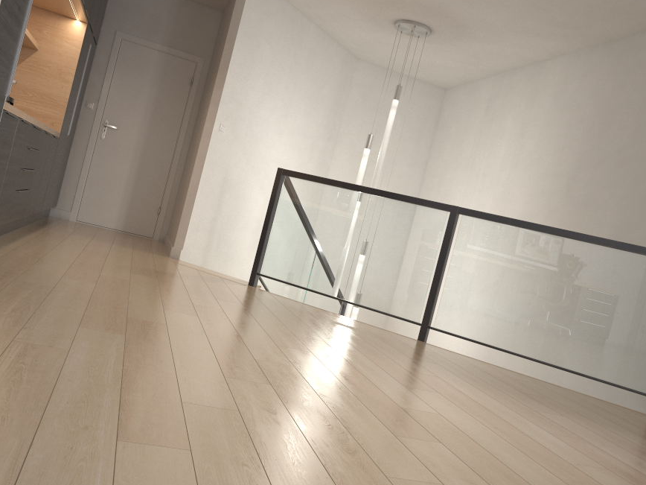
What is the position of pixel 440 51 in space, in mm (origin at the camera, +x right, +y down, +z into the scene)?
(1235, -1994, 6864)

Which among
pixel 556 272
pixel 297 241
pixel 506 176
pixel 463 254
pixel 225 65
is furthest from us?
pixel 506 176

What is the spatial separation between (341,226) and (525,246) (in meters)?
1.42

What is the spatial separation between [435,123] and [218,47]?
117 inches

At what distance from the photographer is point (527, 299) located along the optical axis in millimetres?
4422

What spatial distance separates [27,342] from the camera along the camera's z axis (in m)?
2.25

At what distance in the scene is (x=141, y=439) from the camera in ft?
5.41

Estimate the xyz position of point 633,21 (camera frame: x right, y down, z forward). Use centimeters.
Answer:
(234, -167, 490)

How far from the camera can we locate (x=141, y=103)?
7394mm

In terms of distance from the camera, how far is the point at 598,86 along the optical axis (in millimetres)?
5400

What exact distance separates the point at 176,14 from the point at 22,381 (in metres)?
6.32

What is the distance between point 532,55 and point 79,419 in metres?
5.71

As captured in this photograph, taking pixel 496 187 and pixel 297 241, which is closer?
pixel 297 241

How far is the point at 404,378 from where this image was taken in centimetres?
324

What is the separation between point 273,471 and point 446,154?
261 inches

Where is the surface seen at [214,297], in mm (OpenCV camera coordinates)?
(-704, 358, 4319)

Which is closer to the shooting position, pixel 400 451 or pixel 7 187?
pixel 400 451

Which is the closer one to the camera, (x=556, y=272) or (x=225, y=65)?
(x=556, y=272)

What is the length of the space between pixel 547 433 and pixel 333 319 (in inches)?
83.8

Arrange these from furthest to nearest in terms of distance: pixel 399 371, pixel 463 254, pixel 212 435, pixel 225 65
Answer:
1. pixel 225 65
2. pixel 463 254
3. pixel 399 371
4. pixel 212 435

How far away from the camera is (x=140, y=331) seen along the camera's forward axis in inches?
111

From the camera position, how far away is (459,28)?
19.8 ft

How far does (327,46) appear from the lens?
7362 mm
